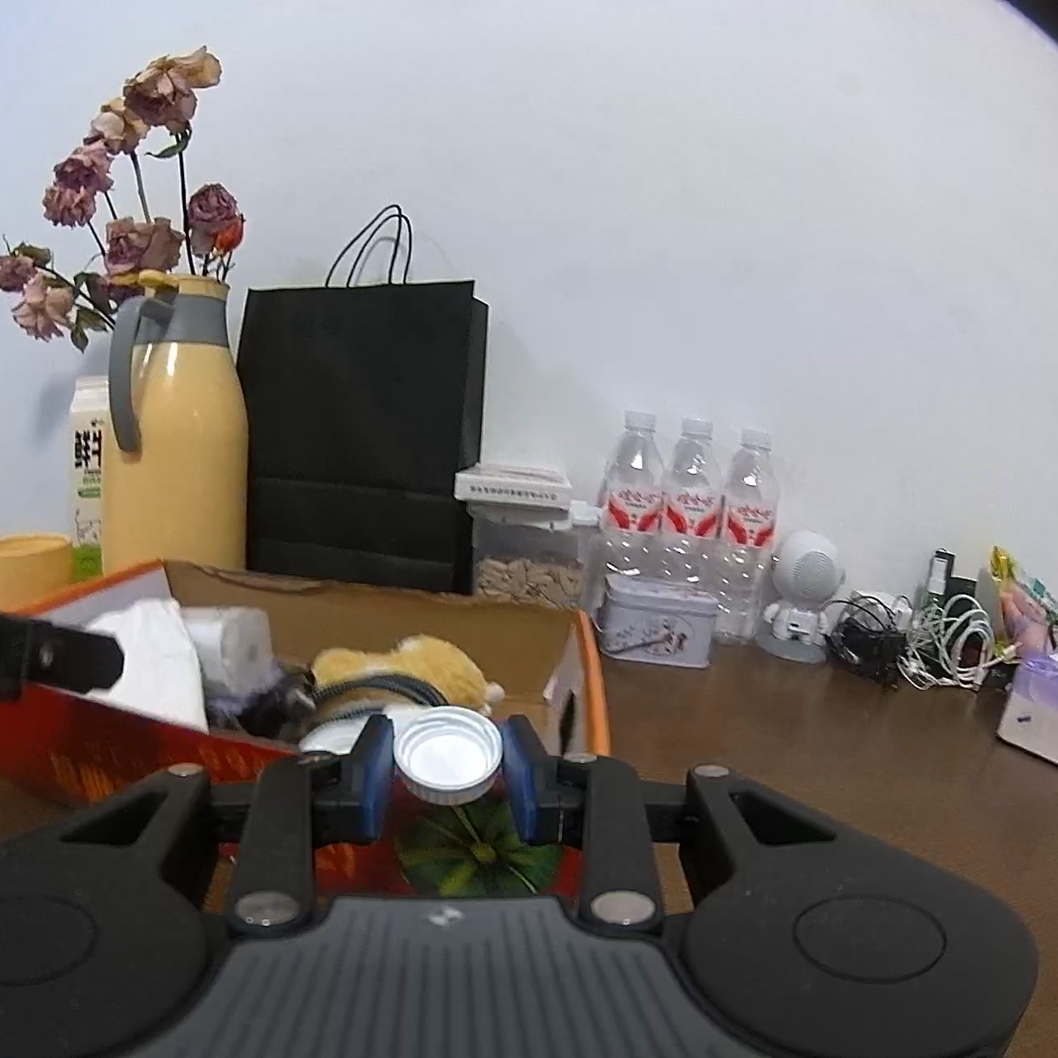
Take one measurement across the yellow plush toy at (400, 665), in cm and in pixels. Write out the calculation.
Real span ≈ 9.3 cm
Endpoints: (320, 653), (486, 679)
Span in the image = √((486 - 320)² + (679 - 653)²) = 168 px
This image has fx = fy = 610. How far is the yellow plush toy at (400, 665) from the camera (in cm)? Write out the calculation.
Distance = focal length · real span / span in the image = 610 · 9.3 / 168 = 33.8 cm
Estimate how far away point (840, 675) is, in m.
0.515
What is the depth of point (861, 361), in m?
0.535
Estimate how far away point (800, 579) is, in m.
0.545
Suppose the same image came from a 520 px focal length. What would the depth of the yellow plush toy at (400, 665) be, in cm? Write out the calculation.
Distance = focal length · real span / span in the image = 520 · 9.3 / 168 = 28.8 cm
